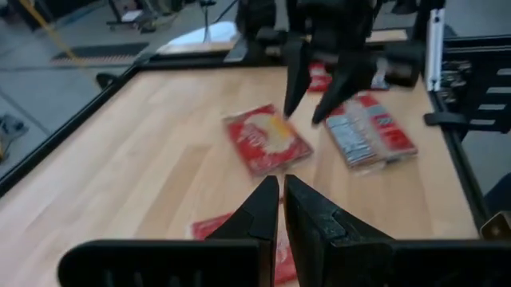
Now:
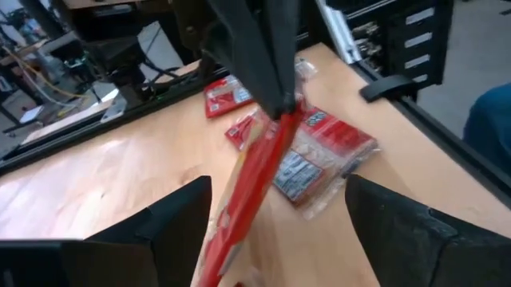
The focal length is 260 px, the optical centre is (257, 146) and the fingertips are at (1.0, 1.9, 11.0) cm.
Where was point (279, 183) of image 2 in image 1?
[345, 151]
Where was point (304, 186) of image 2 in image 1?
[359, 158]
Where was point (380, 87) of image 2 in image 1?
[441, 117]
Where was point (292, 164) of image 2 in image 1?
[357, 143]
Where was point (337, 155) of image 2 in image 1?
[388, 149]
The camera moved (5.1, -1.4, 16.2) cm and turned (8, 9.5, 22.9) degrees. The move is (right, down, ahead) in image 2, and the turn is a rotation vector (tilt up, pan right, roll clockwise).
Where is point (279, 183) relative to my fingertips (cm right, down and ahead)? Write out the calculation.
Same point in image 1: (345, 151)
Lens distortion: small
Corrected for the turn = (345, 151) rotated by (-8, -9.5, -22.9) degrees = (303, 161)
Shift in x = 303 - 279 = 24 px
Pixels from centre = 303 - 257 = 46 px
Depth = (focal length * move right - pixels from centre * move ahead) / shift = (260 * 5.1 - 46 * 16.2) / 24 = (1326 - 745.2) / 24 = 580.8 / 24 = 24.2 cm
Right of the camera = (x - centre x) * depth / focal length = (279 - 257) * 24.2 / 260 = 2.0 cm
Down from the camera = (y - centre y) * depth / focal length = (183 - 146) * 24.2 / 260 = 3.4 cm
Offset = (right, down, depth) - fingertips = (2.0, 3.4, 24.2) - (1.0, 1.9, 11.0) = (1.0, 1.5, 13.2) cm
If I closed now, would that point be between the fingertips? no
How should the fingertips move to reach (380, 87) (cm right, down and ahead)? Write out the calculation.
Same point in image 1: (441, 117)
Lens distortion: small, but the point shifts too little to triangulate reliably
Depth by eye ~ 30.9 cm
Right of the camera = (x - centre x) * depth / focal length = (380 - 257) * 30.9 / 260 = 14.6 cm
Down from the camera = (y - centre y) * depth / focal length = (87 - 146) * 30.9 / 260 = -7.0 cm
Offset = (right, down, depth) - fingertips = (14.6, -7.0, 30.9) - (1.0, 1.9, 11.0) = (13.6, -8.9, 19.9) cm
If I closed now, would that point be between the fingertips? no
